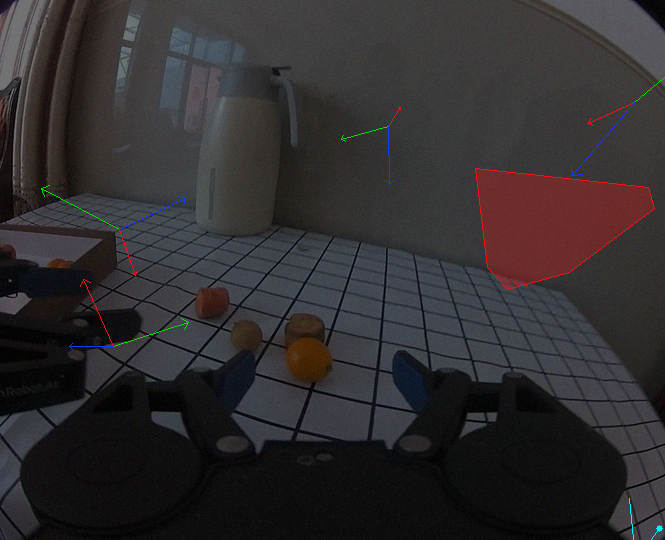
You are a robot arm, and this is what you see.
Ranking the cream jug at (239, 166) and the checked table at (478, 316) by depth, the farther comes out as the cream jug.
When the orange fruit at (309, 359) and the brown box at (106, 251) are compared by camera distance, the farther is the brown box.
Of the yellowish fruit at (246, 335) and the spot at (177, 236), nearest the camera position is the yellowish fruit at (246, 335).
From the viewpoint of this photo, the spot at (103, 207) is 508 millimetres away.
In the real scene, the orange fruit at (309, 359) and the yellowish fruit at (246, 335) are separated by 55 millimetres, point to point.
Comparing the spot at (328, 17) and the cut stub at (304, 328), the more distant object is the spot at (328, 17).
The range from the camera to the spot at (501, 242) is 489 millimetres.
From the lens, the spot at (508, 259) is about 496 millimetres away.
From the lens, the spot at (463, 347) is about 289 millimetres away.
